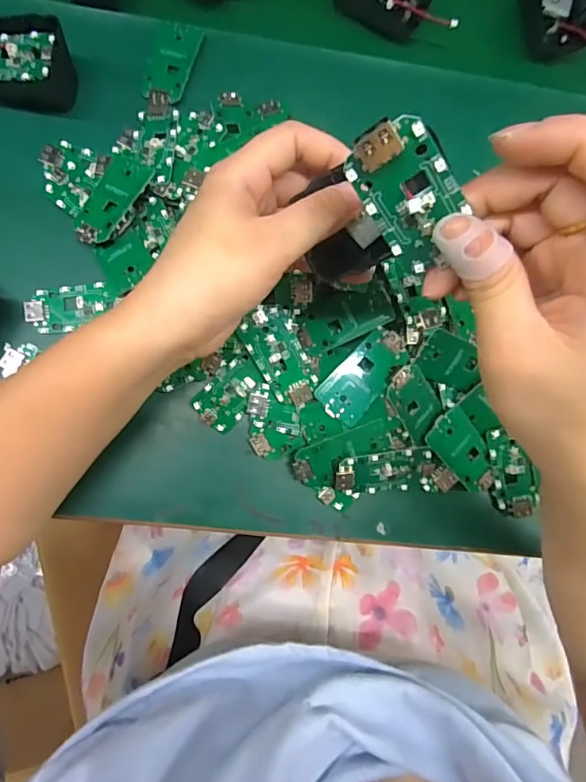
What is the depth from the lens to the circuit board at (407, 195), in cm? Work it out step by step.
Opposite edges: (369, 128), (436, 262)
Physical size parallel to the image plane: about 5.5 cm
Size in pixels = sqrt((436 - 369)^2 + (262 - 128)^2) = 150 px
Focal length: about 460 px
Distance from the camera = focal length * physical size / size in pixels = 460 * 5.5 / 150 = 16.9 cm
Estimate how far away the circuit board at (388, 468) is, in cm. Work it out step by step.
Opposite edges: (334, 474), (441, 468)
Physical size parallel to the image plane: about 6.9 cm
Size in pixels = sqrt((441 - 334)^2 + (474 - 468)^2) = 107 px
Distance from the camera = focal length * physical size / size in pixels = 460 * 6.9 / 107 = 29.7 cm
